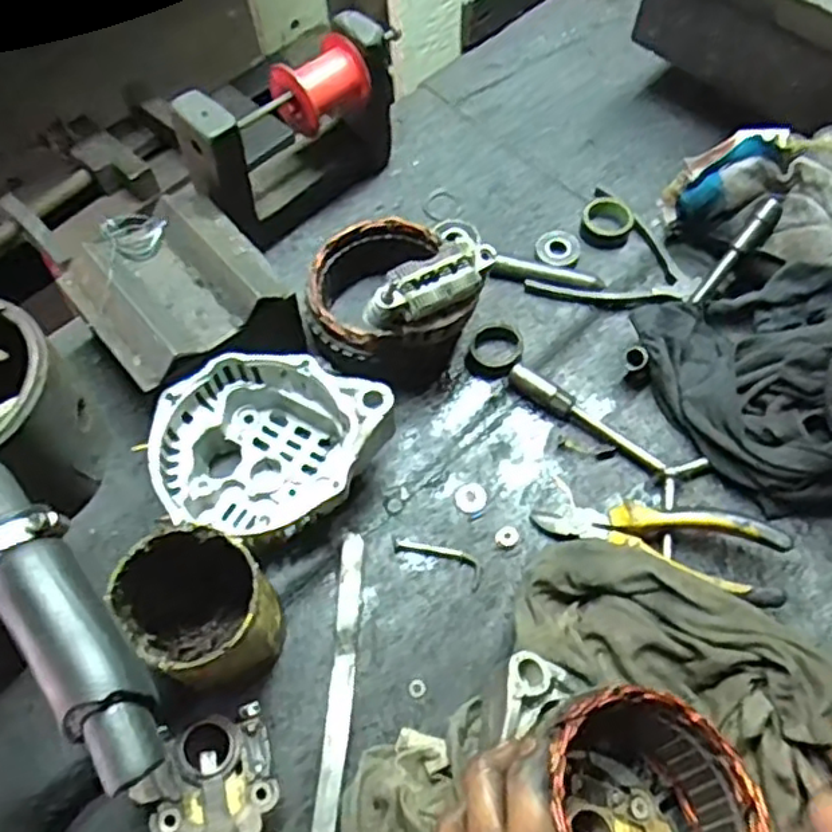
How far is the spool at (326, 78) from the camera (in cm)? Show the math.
Edges: (278, 112), (365, 61)
True size parallel to the image plane ≈ 7.5 cm
Size in the image = √((365 − 278)² + (112 − 61)²) = 101 px
Focal length ≈ 760 px
Depth = focal length × true size ÷ size in the image = 760 × 7.5 ÷ 101 = 56.4 cm
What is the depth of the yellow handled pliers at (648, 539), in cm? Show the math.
Edges: (533, 512), (784, 596)
True size parallel to the image plane ≈ 17.2 cm
Size in the image = √((784 − 533)² + (596 − 512)²) = 265 px
Depth = focal length × true size ÷ size in the image = 760 × 17.2 ÷ 265 = 49.3 cm
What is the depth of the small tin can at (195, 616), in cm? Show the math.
Edges: (109, 606), (282, 607)
True size parallel to the image plane ≈ 9.5 cm
Size in the image = √((282 − 109)² + (607 − 606)²) = 173 px
Depth = focal length × true size ÷ size in the image = 760 × 9.5 ÷ 173 = 41.7 cm
